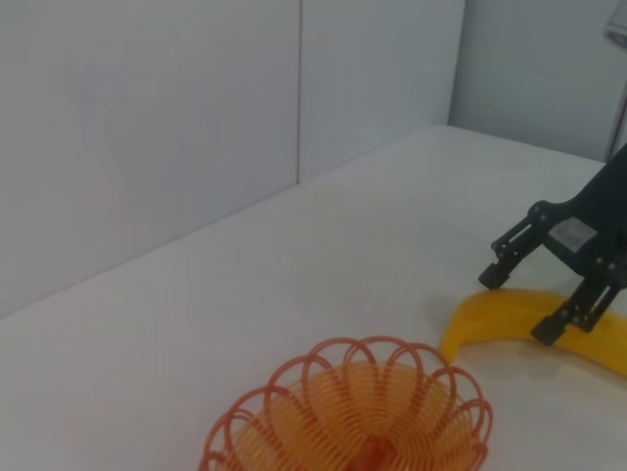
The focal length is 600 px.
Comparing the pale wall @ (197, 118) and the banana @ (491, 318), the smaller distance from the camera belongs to the banana.
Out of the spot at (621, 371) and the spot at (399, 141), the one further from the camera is the spot at (399, 141).
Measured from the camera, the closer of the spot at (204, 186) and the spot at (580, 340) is the spot at (580, 340).
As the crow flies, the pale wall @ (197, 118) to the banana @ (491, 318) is 31.7 cm.
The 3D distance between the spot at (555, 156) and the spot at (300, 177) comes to 37.6 cm.
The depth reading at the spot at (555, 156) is 84.0 cm.
